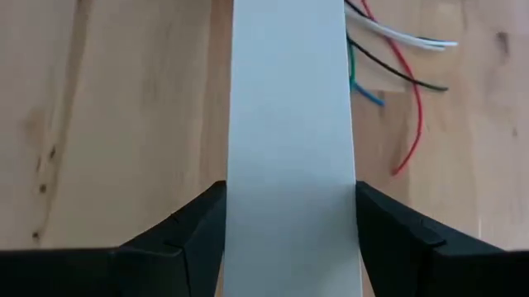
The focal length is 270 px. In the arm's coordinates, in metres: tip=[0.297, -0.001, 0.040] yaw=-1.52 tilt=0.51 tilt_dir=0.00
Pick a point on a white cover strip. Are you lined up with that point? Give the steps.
White cover strip: pixel (288, 165)
Spot straight below the gripper: (290, 195)
Error right in the image ≈ -0.001 m
Error up in the image ≈ 0.011 m
Image right, in the arm's axes = (cos(yaw), sin(yaw)) = (cos(-1.52), sin(-1.52)) = (0.051, -0.999)
Image up, in the arm's axes = (-sin(yaw), cos(yaw)) = (0.999, 0.051)
Move = error right × image right + error up × image up = -0.001 × (0.051, -0.999) + 0.011 × (0.999, 0.051) = (0.011, 0.002) m
New position = tip + move = (0.297, -0.001) + (0.011, 0.002) = (0.308, 0.001) m
Length of the move = √(0.011² + 0.002²) = 0.011 m
Lined up (within 0.02 m)? 0.011 < 0.02, so yes
